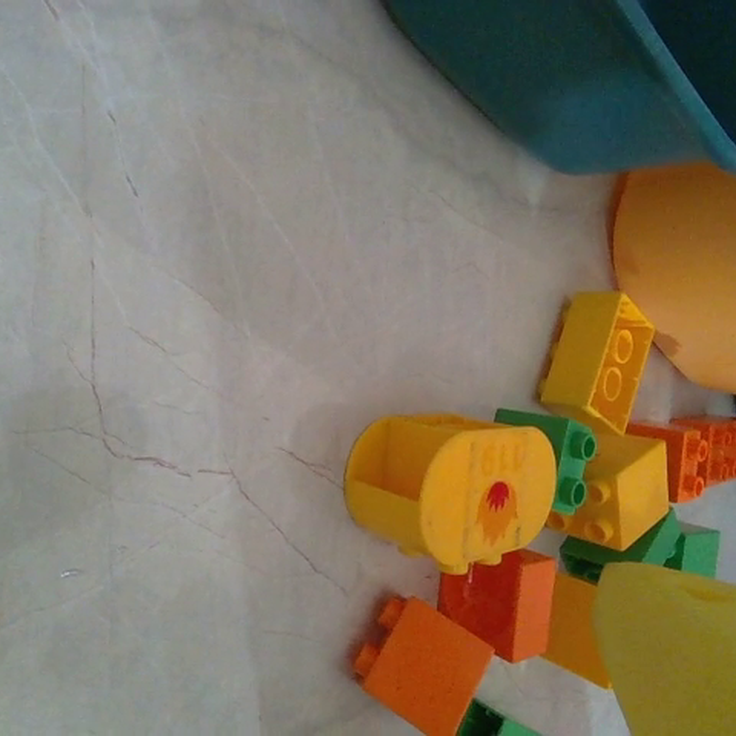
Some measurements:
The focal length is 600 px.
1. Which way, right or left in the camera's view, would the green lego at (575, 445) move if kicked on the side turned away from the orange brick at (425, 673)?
left
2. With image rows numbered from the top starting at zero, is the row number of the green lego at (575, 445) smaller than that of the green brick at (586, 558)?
yes
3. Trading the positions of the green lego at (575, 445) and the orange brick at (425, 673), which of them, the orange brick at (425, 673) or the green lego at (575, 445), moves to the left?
the green lego
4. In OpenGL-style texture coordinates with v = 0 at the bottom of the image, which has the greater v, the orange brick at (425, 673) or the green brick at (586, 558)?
the green brick
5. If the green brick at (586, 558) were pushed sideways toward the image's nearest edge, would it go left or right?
right
